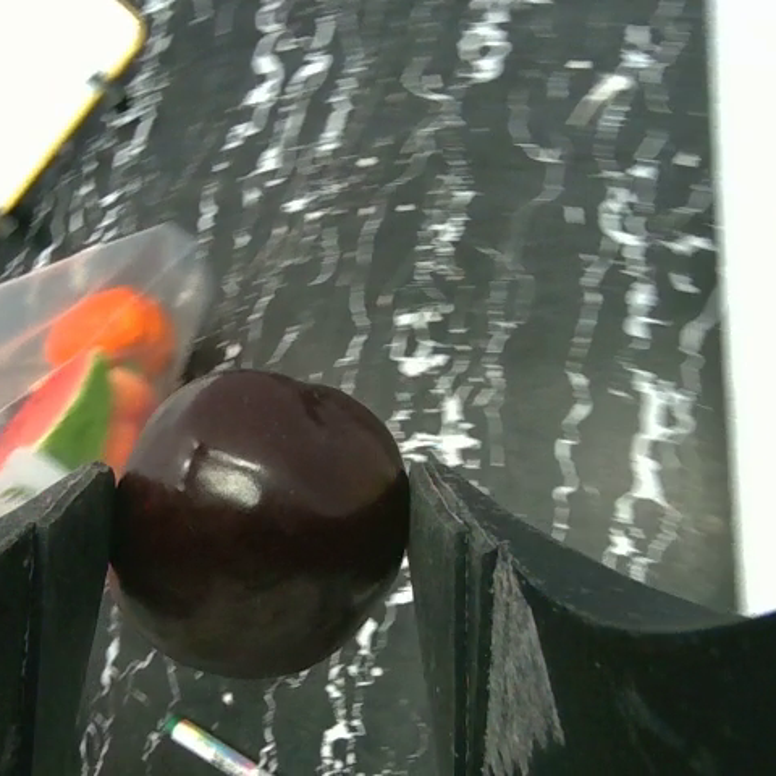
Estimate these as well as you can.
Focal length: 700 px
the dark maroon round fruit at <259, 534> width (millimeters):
57
